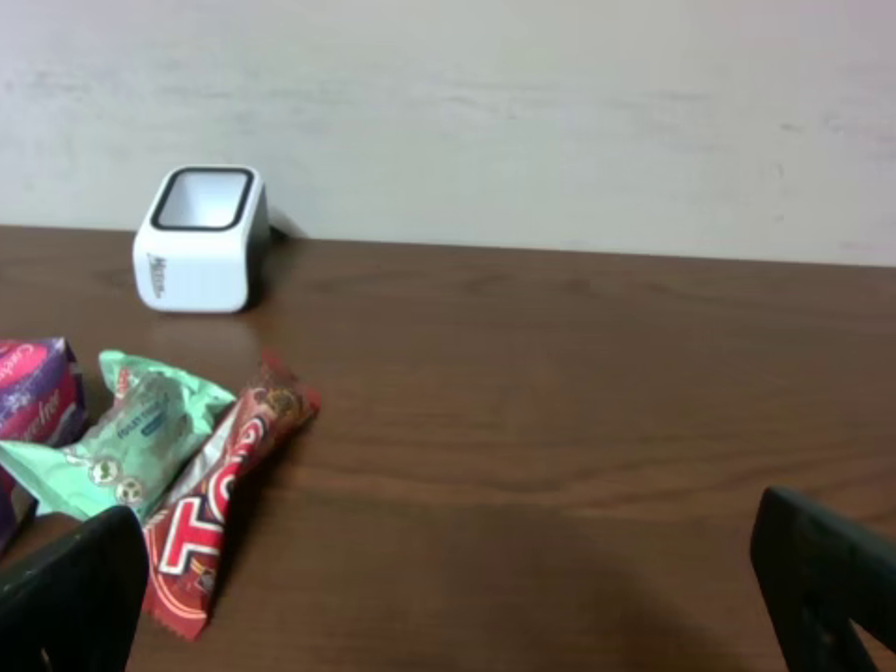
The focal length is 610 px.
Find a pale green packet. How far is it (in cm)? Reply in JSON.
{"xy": [114, 469], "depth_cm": 28.1}
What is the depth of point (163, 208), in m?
0.49
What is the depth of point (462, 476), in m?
0.34
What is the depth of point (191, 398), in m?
0.35
